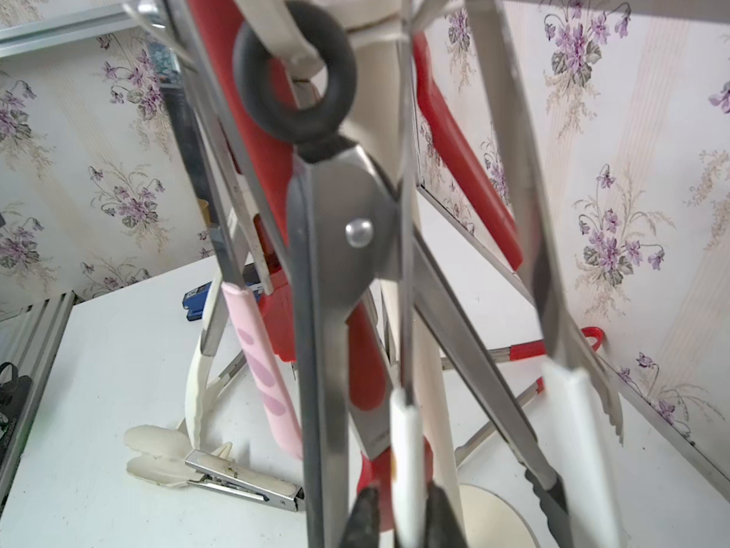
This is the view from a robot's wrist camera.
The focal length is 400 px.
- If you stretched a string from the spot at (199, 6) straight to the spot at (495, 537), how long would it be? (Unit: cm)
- 41.7 centimeters
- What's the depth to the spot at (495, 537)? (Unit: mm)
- 354 millimeters
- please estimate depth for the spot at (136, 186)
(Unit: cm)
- 78.2 centimeters
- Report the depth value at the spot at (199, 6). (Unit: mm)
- 78 millimeters
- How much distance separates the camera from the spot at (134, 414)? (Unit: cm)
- 56.3 centimeters
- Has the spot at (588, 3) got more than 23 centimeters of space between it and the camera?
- yes
